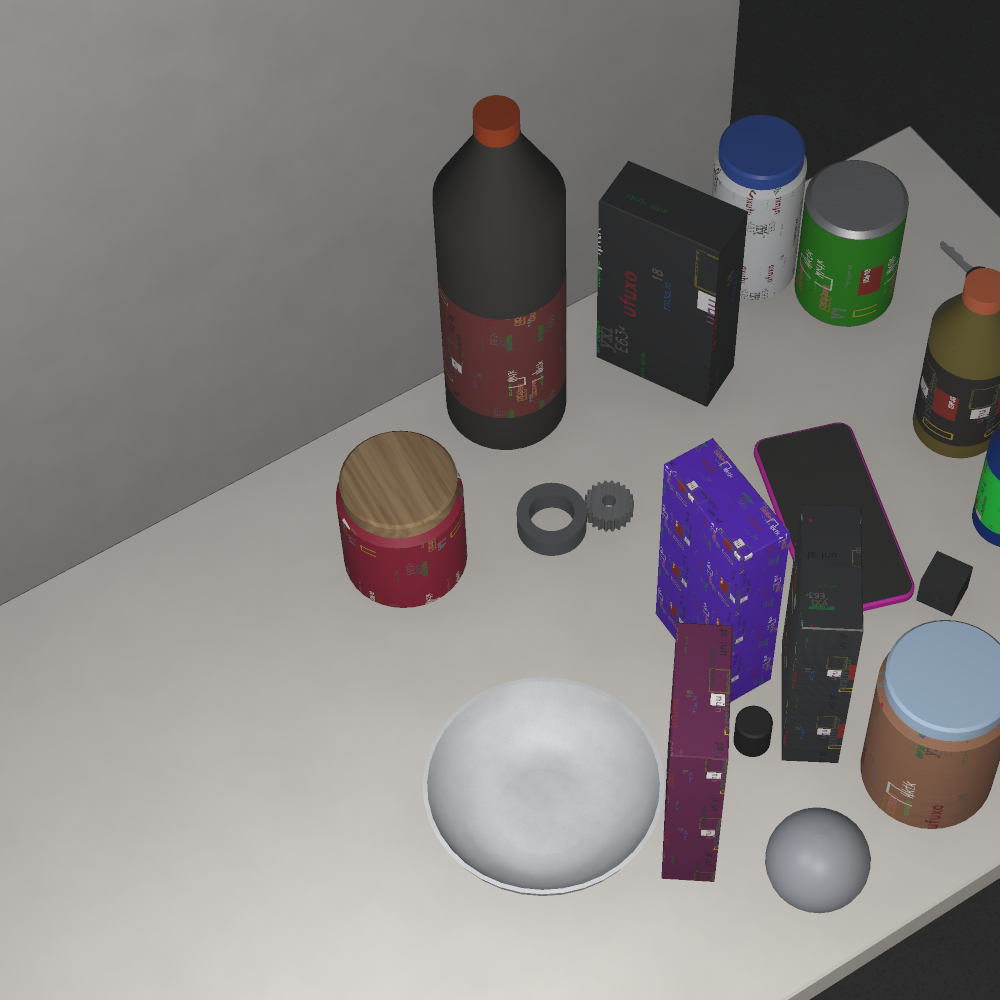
Give an estimate of the distance between the block at x=944, y=583 and the cylinder at x=753, y=731. Measure in centimeters. No need to be exact. Format: JSON
Answer: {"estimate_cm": 18}
Of the block at x=944, y=583 and point x=582, y=270, which lies nearer to the camera? Format: JSON
Answer: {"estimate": "block at x=944, y=583"}
For this image, determine the depth of point x=627, y=280. Measure in centimeters. No need to be exact. Format: JSON
Answer: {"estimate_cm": 178}
Check whether point x=681, y=378 lies at a greater depth than the jar at x=935, y=725. Format: JSON
Answer: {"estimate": true}
the depth at the cylinder at x=753, y=731, in centimeters? No need to be exact. Format: JSON
Answer: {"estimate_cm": 167}
In the actual world, point x=978, y=369 is how far from point x=607, y=276, in centimeters? No need to be exact. Format: JSON
Answer: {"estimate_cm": 27}
Tell me the distance between the camera and point x=959, y=452. Measure in centimeters. No need to be exact. Format: JSON
Answer: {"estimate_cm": 181}
Between point x=582, y=270 and the jar at x=935, y=725, how far is it, in centimeters? No need to be exact. Format: JSON
Answer: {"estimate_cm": 88}
